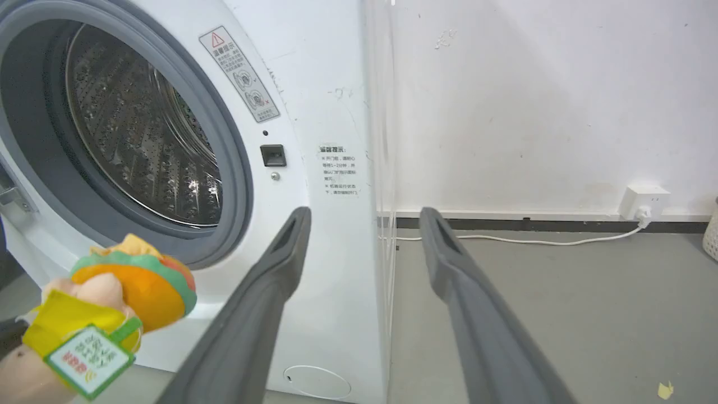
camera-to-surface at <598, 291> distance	25.0 in
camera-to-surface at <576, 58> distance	23.7 in
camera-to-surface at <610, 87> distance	24.4 in
